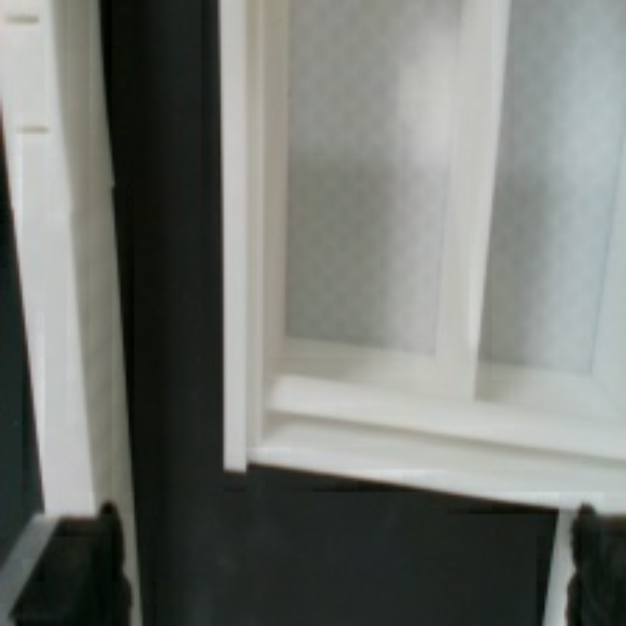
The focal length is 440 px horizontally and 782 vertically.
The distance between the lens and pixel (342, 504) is 7.7 inches.
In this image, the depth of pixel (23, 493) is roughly 8.1 inches.
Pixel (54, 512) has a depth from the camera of 6.8 inches.
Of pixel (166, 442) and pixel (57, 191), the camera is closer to pixel (57, 191).
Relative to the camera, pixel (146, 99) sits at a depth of 6.8 inches.
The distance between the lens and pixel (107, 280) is 6.9 inches.
